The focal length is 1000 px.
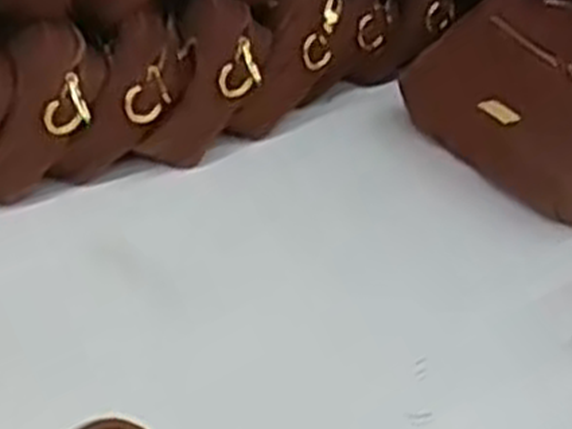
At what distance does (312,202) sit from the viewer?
0.651 m

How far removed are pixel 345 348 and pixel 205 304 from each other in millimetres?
97

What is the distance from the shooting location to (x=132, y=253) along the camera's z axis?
630 millimetres

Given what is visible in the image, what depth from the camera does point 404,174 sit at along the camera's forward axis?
26.25 inches

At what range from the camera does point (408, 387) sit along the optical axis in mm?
510

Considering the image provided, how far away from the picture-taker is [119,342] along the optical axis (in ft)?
1.883

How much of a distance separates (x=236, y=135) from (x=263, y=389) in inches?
9.77

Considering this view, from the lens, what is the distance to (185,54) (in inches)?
27.12

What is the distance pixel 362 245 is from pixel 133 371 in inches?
6.20

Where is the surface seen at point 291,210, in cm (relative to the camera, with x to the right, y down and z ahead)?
(0.5, -0.2, 64.8)

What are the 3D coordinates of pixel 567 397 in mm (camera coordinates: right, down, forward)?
(142, 92, 485)

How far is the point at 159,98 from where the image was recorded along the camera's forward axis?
66.9 centimetres

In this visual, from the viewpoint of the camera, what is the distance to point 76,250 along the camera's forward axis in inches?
24.95

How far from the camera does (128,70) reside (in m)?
0.674

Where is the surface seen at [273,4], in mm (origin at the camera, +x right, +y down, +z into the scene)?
(-6, -143, 716)

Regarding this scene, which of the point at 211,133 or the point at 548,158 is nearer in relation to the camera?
the point at 548,158

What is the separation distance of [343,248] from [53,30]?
22.5cm

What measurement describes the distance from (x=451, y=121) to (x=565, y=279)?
16.4 centimetres

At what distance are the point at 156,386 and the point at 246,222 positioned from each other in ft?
0.462
